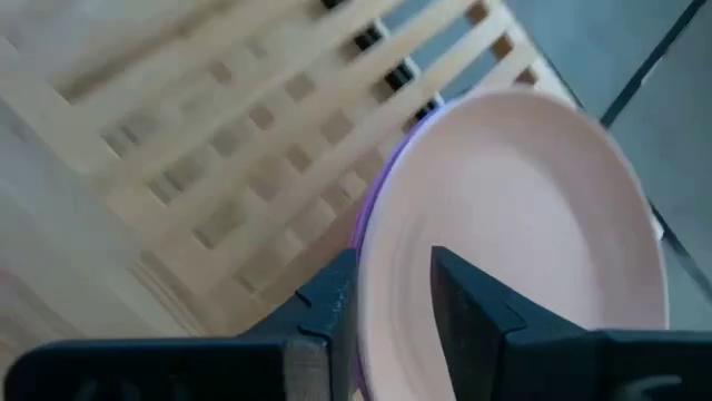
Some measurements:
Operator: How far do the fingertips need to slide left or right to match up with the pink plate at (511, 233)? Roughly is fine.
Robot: right 7 centimetres
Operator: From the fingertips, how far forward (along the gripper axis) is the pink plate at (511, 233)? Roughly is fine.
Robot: approx. 7 centimetres
